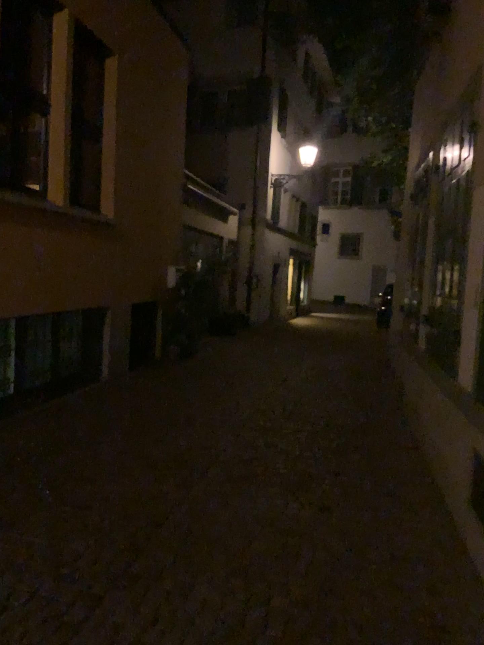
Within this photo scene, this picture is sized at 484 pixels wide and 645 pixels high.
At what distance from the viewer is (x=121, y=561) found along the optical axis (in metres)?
2.92

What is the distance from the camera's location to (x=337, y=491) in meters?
3.96

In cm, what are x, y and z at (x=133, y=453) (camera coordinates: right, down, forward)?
(-89, 114, 447)

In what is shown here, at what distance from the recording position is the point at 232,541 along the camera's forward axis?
10.5 ft

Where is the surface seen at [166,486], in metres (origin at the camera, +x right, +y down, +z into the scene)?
(-0.54, 1.23, 3.90)

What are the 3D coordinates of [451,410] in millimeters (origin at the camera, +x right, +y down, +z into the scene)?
(1520, 689, 3918)

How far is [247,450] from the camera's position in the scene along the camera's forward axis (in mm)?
4770

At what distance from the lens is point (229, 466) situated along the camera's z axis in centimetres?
438

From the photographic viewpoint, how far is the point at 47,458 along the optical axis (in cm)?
414

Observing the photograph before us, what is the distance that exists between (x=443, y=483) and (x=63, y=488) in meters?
2.59

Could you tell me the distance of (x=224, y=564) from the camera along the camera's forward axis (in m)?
2.94

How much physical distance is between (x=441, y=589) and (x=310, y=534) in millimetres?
813

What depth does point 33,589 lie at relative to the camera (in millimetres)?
2607

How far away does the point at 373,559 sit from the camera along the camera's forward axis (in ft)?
9.90
